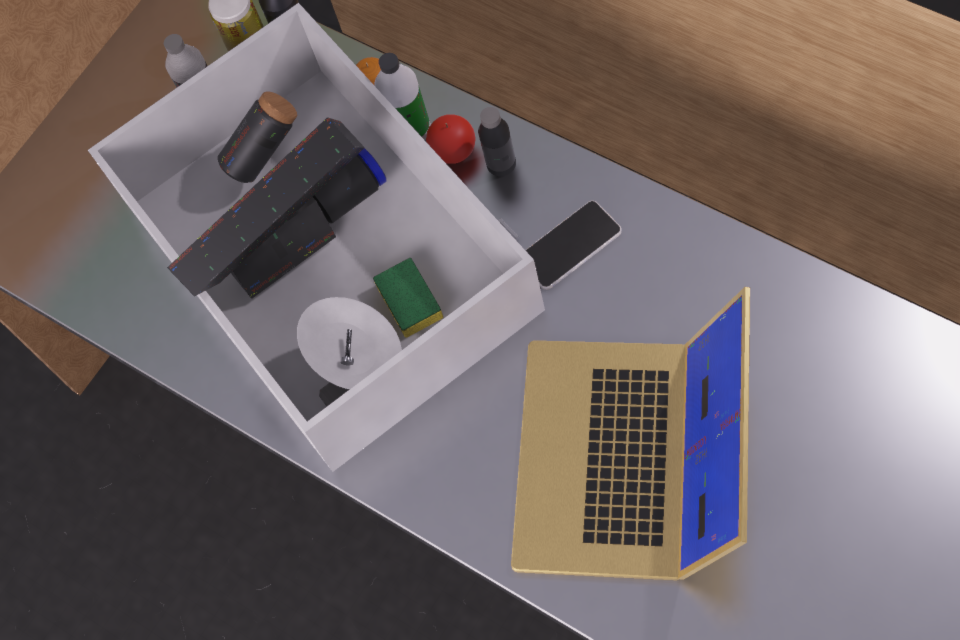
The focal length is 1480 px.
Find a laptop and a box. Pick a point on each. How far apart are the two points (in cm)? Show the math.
Laptop: at (635, 453), depth ~ 210.8 cm
Box: at (266, 206), depth ~ 199.9 cm
Offset across the image ~ 61.6 cm
Depth offset = 210.8 - 199.9 = 10.9 cm
Total distance = sqrt(offset across the image**2 + depth offset**2) = sqrt(61.6**2 + 10.9**2) = 62.6 cm
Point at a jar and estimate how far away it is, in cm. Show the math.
Pixel: (350, 186)
Edge pixels: (323, 212), (377, 163)
Size in the image = sqrt((377 - 323)**2 + (212 - 163)**2) = 73 px
Actual size ~ 11.4 cm
Depth = focal length * actual size / size in the image = 1480 * 11.4 / 73 = 231.1 cm
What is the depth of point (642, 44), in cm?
260.0
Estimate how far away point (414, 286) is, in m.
2.24
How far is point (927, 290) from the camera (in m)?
2.77
